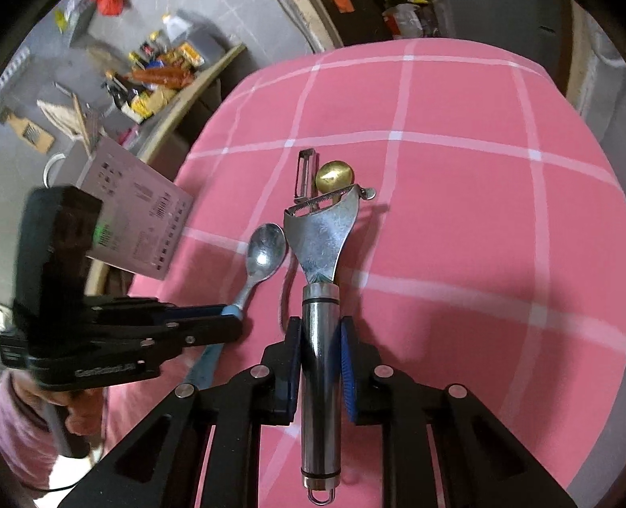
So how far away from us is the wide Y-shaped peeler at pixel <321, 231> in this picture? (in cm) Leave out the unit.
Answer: 12.6
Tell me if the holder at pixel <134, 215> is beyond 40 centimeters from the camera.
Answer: no
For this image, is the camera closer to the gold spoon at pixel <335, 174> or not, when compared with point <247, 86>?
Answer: yes
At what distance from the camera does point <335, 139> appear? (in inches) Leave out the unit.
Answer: 7.3
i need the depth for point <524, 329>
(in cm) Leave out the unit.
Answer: 7.9
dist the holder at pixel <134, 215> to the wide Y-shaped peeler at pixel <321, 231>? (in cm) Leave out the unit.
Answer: 19.6
